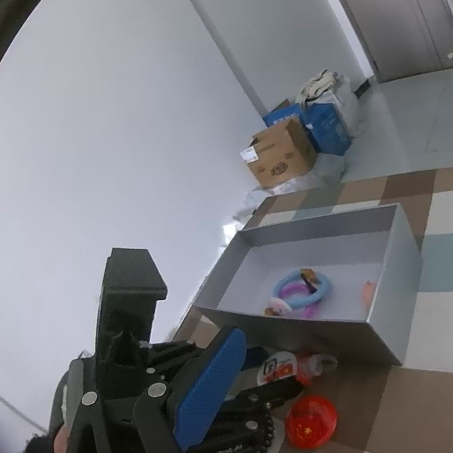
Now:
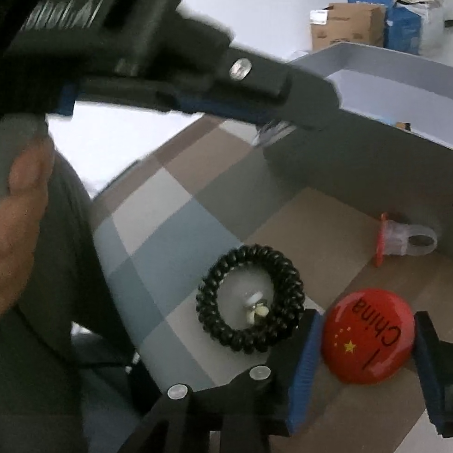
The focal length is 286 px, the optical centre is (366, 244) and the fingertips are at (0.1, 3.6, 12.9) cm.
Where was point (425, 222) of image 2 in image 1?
[321, 350]
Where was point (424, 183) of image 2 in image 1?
[297, 335]
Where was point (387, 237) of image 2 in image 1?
[303, 369]
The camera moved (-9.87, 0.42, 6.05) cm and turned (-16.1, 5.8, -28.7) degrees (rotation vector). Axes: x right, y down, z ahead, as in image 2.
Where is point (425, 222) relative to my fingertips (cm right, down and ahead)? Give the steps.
In image 1: (321, 350)
Lens distortion: small
Corrected for the turn = (321, 350) rotated by (16.1, -5.8, 28.7) degrees = (269, 230)
Disparity in x = 269 - 425 = -156 px
Pixels from centre = 269 - 366 = -97 px
Depth = (focal length × move right - pixels from centre × move ahead) / disparity = (286 × (-9.87) - (-97) × 6.05) / (-156) = (-2822.82 - (-586.85)) / (-156) = -2235.97 / (-156) = 14.3 cm
Right of the camera = (x - centre x) × depth / focal length = (425 - 366) × 14.3 / 286 = 3.0 cm
Down from the camera = (y - centre y) × depth / focal length = (222 - 244) × 14.3 / 286 = -1.1 cm
Offset = (right, down, depth) - fingertips = (3.0, -1.1, 14.3) - (0.1, 3.6, 12.9) = (2.9, -4.7, 1.4) cm
Would the fingertips close on that exact spot? no
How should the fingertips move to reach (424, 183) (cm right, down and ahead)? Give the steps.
In image 1: (297, 335)
Lens distortion: small
Corrected for the turn = (297, 335) rotated by (16.1, -5.8, 28.7) degrees = (253, 206)
Disparity in x = 253 - 424 = -171 px
Pixels from centre = 253 - 366 = -113 px
Depth = (focal length × move right - pixels from centre × move ahead) / disparity = (286 × (-9.87) - (-113) × 6.05) / (-171) = (-2822.82 - (-683.65)) / (-171) = -2139.17 / (-171) = 12.5 cm
Right of the camera = (x - centre x) × depth / focal length = (424 - 366) × 12.5 / 286 = 2.5 cm
Down from the camera = (y - centre y) × depth / focal length = (183 - 244) × 12.5 / 286 = -2.7 cm
Offset = (right, down, depth) - fingertips = (2.5, -2.7, 12.5) - (0.1, 3.6, 12.9) = (2.4, -6.3, -0.4) cm
Would the fingertips close on that exact spot? no
